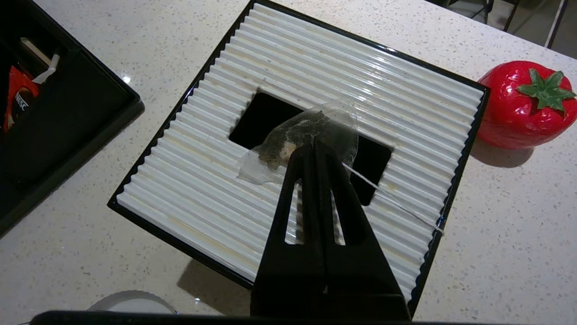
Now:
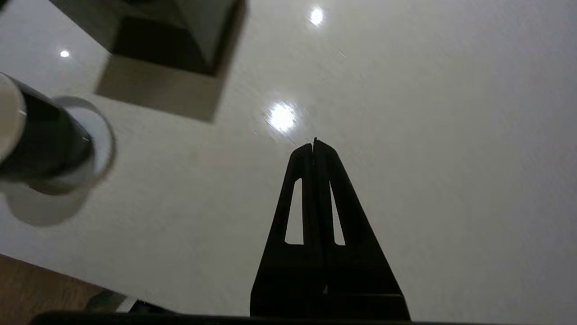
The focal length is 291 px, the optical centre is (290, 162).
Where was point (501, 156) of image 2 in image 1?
out of view
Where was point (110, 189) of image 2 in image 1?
out of view
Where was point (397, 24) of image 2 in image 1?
[563, 232]
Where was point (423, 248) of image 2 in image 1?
out of view
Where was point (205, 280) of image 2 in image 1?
out of view
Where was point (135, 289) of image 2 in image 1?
out of view
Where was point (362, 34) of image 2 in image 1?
[514, 237]
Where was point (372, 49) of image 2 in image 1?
[527, 263]
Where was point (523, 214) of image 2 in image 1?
out of view
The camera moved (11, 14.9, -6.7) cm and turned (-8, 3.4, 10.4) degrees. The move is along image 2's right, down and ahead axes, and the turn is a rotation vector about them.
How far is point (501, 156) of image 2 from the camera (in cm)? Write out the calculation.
Match in image 1: out of view, so can't triangulate
Depth by eye ≈ 32.0 cm
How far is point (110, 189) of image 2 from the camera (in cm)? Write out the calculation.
Match in image 1: out of view, so can't triangulate
Depth by eye ≈ 31.1 cm
